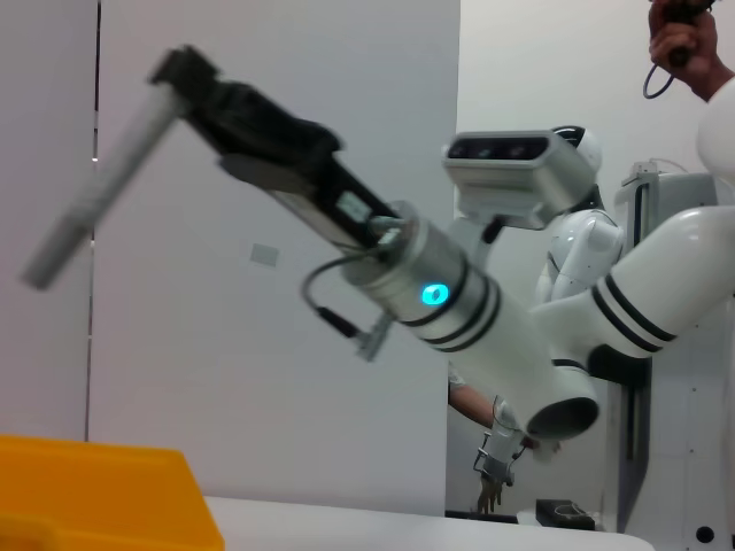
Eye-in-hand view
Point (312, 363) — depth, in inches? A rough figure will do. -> Roughly 30 in from the viewpoint.
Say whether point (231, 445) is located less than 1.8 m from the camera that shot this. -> Yes.
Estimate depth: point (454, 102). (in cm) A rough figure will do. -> I'd estimate 74 cm.
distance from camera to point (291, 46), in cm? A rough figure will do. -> The camera is 76 cm from point (291, 46).
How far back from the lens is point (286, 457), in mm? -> Around 766 mm.
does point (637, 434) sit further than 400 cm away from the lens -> No.
